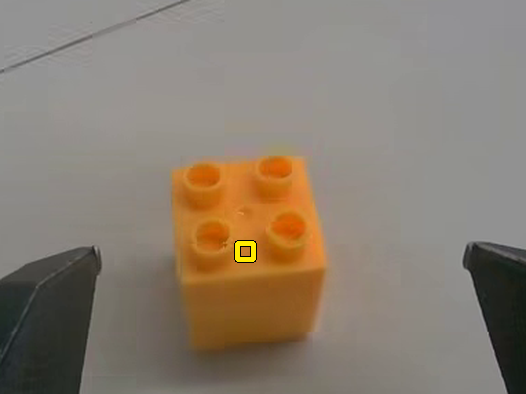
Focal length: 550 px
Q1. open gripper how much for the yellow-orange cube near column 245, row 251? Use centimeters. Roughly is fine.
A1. about 3 centimeters

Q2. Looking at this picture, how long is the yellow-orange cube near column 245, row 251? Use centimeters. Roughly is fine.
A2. about 4 centimeters

